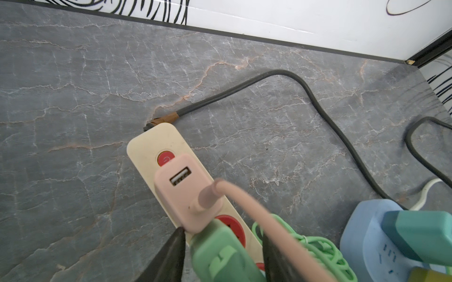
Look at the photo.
**Question:** Would the centre of the photo get closer to the cream plastic power strip at x=156, y=142 if the cream plastic power strip at x=156, y=142 were nudged slightly leftward?
(1) yes (2) no
**Answer:** 2

**Question:** Does moving the cream plastic power strip at x=156, y=142 to the image centre require increasing its x-coordinate?
(1) yes (2) no
**Answer:** 1

